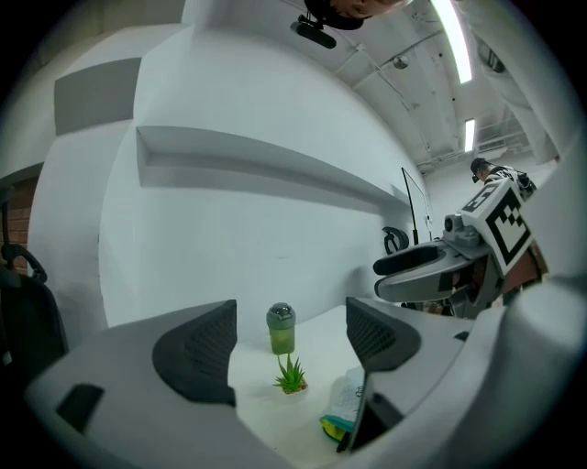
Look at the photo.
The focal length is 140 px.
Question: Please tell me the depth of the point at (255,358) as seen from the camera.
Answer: About 318mm

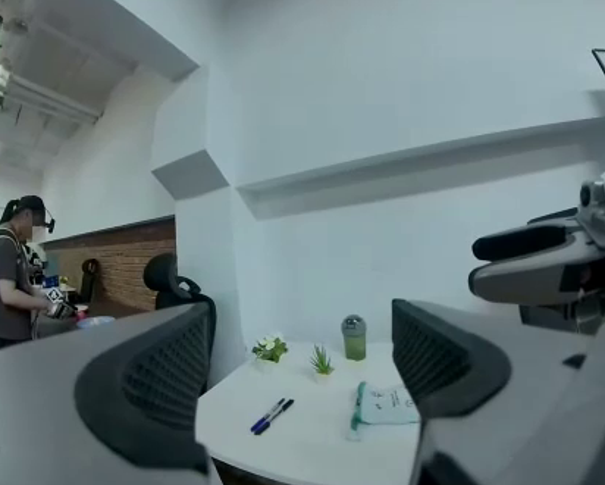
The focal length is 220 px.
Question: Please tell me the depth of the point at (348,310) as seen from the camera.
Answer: About 979mm

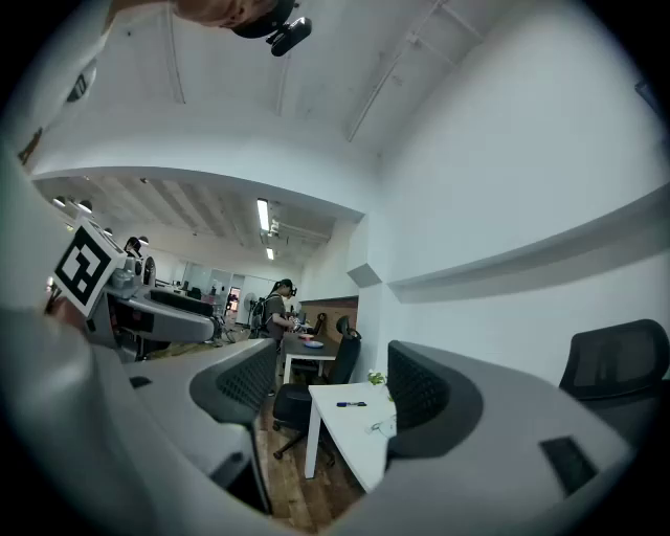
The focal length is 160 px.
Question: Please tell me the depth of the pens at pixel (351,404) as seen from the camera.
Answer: About 616mm

